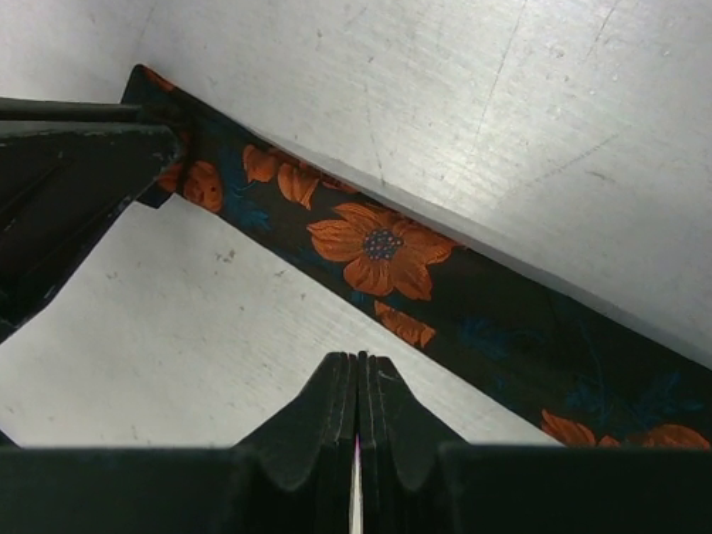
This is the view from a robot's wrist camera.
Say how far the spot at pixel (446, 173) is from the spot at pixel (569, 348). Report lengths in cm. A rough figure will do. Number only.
6

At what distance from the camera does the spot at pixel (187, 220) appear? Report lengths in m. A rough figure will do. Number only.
0.23

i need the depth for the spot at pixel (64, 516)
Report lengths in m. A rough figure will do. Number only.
0.03

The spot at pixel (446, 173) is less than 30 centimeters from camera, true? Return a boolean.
True

